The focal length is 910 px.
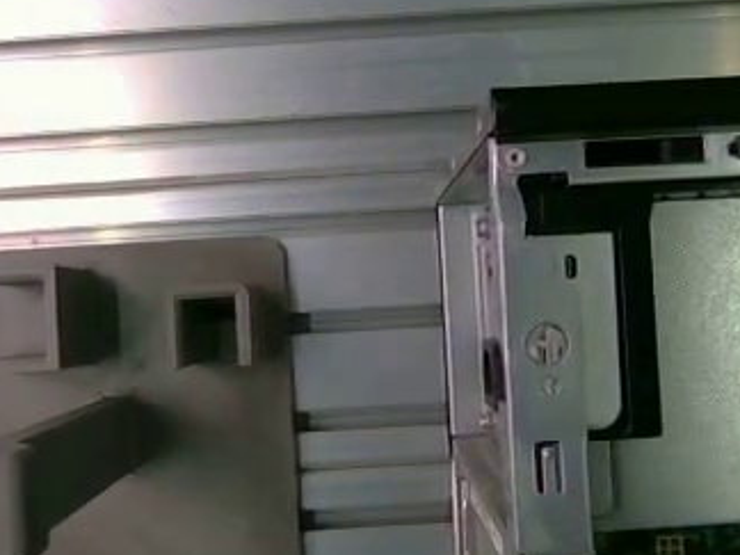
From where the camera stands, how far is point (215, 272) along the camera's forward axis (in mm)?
364

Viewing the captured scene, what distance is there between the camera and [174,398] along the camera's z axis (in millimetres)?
362

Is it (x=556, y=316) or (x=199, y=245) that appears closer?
(x=556, y=316)

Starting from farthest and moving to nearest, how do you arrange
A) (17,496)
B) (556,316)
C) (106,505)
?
(106,505) > (17,496) > (556,316)

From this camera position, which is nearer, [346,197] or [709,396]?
[709,396]

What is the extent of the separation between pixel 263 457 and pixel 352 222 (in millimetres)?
101

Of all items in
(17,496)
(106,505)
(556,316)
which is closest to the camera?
(556,316)

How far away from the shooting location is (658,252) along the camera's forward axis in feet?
0.687

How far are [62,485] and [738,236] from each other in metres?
0.197

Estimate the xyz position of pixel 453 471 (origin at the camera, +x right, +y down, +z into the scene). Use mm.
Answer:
(33, 77, 361)

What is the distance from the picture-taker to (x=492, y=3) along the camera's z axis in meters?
0.372

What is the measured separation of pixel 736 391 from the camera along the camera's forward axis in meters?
0.210

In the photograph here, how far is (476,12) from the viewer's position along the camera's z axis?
14.63 inches

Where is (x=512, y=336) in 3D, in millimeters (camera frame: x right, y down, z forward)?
(31, 13, 197)

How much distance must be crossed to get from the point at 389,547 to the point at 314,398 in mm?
67

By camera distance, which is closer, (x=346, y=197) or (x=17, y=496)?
(x=17, y=496)

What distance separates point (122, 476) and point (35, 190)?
0.122 m

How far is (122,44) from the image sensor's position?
37.2 centimetres

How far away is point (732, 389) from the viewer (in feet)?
0.688

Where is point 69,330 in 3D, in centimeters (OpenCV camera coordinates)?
(-11.2, 2.0, 33.4)

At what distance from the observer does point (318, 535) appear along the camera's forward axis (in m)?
0.366

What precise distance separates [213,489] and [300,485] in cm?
3.5

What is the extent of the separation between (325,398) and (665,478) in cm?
18.0
